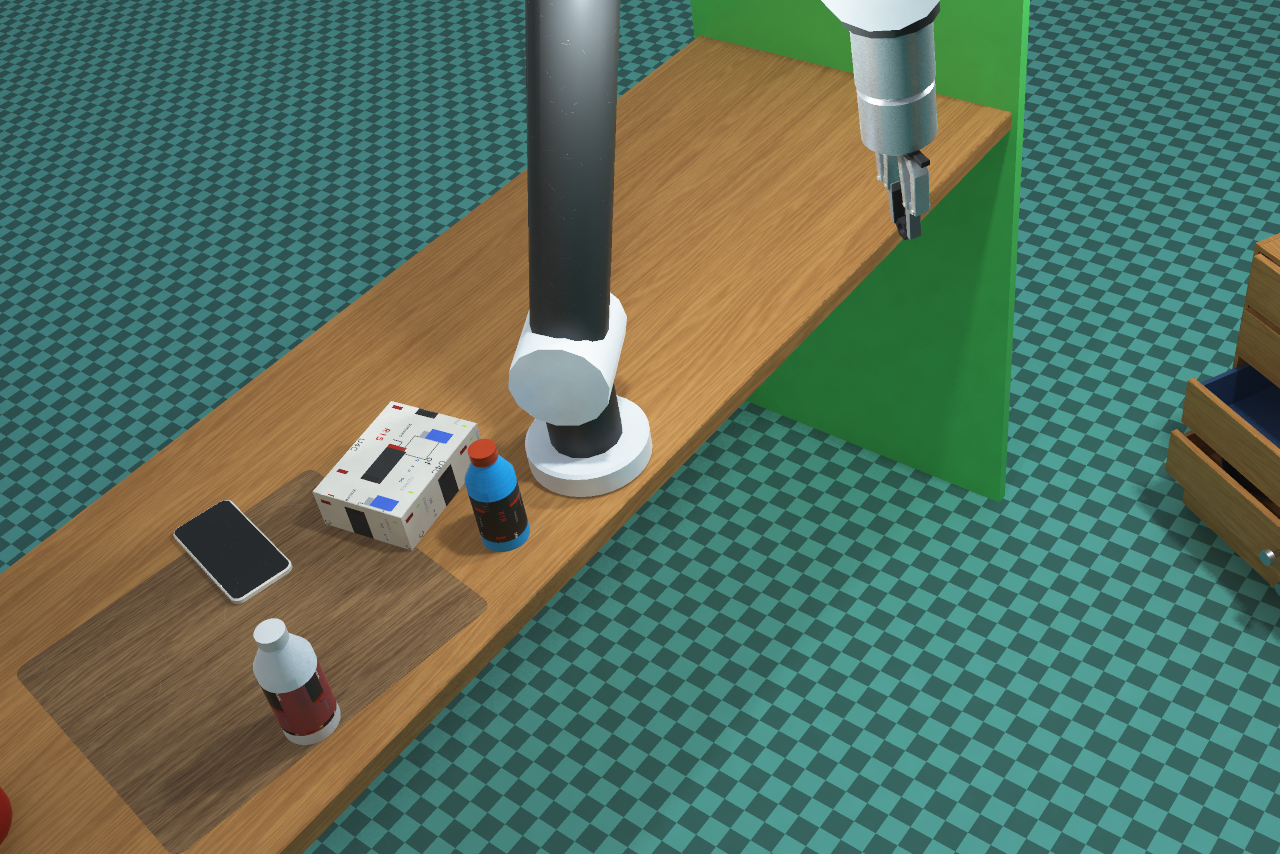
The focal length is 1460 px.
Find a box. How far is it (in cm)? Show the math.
Position in the image: (398, 475)
Endpoints: (353, 532), (444, 415)
Span in pixels = sqrt((444 - 353)^2 + (532 - 415)^2) = 148 px
Real span ≈ 16.9 cm
Depth = focal length * real span / span in pixels = 1460 * 16.9 / 148 = 166.7 cm
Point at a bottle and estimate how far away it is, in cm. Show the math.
Position in the image: (294, 684)
Endpoints: (265, 694), (320, 666)
Span in pixels = sqrt((320 - 265)^2 + (694 - 666)^2) = 62 px
Real span ≈ 5.7 cm
Depth = focal length * real span / span in pixels = 1460 * 5.7 / 62 = 134.2 cm
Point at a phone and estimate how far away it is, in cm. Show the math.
Position in the image: (232, 551)
Endpoints: (207, 573), (257, 528)
Span in pixels = sqrt((257 - 207)^2 + (573 - 528)^2) = 67 px
Real span ≈ 7.4 cm
Depth = focal length * real span / span in pixels = 1460 * 7.4 / 67 = 161.3 cm
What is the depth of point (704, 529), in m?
2.67
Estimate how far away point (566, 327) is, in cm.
150.0
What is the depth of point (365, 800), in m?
2.33
